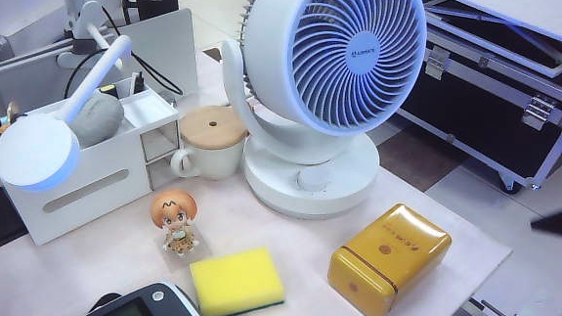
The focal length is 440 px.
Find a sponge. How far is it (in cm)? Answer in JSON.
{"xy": [241, 282], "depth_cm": 53.1}
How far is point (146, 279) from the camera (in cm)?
56.8
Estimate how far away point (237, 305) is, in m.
0.516
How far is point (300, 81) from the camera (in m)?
0.491
